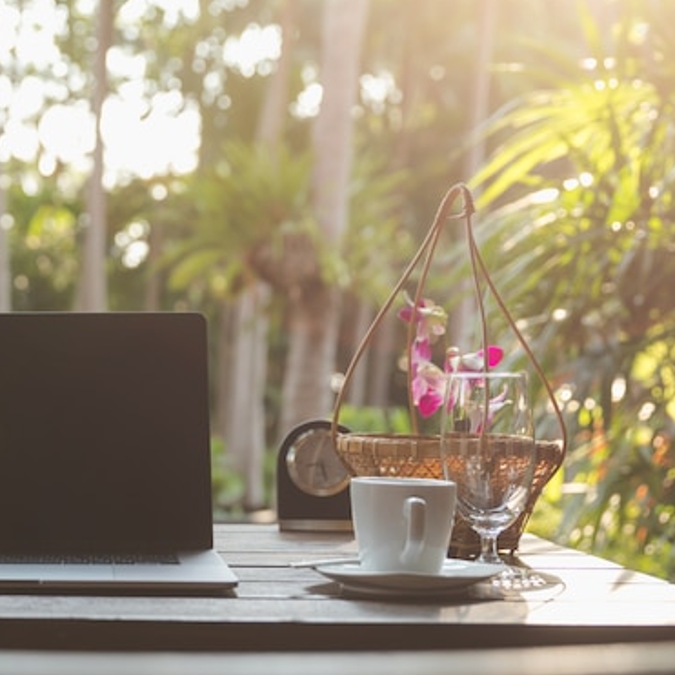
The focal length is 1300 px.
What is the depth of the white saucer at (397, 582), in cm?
145.5
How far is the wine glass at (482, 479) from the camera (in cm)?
162.8
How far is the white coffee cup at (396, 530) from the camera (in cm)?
146.9
